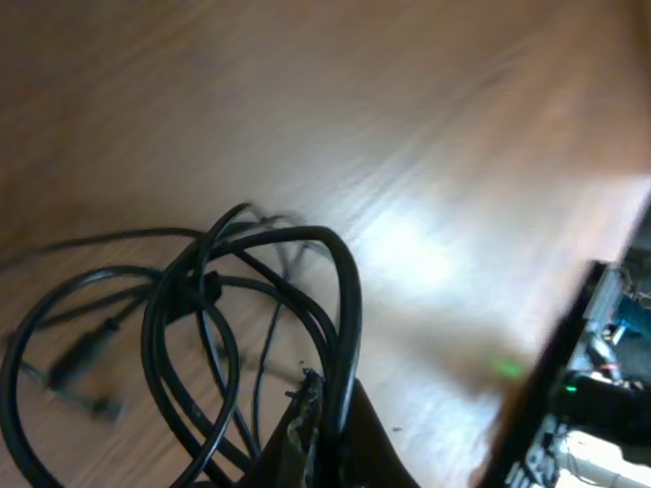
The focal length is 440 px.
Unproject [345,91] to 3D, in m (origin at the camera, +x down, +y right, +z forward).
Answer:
(-0.104, 0.014, 0.300)

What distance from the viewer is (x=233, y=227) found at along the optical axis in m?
0.259

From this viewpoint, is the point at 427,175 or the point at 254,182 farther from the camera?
the point at 427,175

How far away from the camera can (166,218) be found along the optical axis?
23.6 cm

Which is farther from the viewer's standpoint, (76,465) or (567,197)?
(567,197)

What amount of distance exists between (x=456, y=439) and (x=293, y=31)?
1.240 feet

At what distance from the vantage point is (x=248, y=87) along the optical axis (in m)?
0.257

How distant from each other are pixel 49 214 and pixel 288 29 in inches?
6.70

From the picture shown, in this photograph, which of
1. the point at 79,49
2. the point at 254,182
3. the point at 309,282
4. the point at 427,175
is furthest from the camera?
the point at 427,175

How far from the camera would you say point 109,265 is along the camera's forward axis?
22.1 centimetres

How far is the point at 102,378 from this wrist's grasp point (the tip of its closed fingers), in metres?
0.174

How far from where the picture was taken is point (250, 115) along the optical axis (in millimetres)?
259

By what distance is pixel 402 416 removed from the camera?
1.195ft

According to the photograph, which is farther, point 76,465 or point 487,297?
point 487,297

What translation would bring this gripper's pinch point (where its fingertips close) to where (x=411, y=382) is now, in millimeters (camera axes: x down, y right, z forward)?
(83, 70, 273)

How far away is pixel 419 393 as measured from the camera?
0.375 meters

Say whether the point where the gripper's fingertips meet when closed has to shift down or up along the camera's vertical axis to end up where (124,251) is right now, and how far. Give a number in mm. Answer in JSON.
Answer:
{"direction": "up", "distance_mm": 30}

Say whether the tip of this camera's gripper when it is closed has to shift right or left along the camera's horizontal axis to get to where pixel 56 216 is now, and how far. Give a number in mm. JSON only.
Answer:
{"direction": "left", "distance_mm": 126}

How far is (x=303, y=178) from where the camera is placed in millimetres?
285

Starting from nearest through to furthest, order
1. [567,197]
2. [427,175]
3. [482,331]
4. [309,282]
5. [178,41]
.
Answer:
[178,41] → [309,282] → [427,175] → [482,331] → [567,197]

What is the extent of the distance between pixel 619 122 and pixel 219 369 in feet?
2.040

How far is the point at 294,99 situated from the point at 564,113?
1.206 feet

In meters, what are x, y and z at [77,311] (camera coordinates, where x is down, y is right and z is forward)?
(0.032, -0.119, 0.214)

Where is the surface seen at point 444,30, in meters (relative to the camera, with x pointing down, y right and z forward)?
(-0.175, 0.097, 0.356)

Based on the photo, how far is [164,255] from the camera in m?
0.237

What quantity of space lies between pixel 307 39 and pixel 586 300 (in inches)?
19.56

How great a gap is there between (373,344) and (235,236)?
0.473 ft
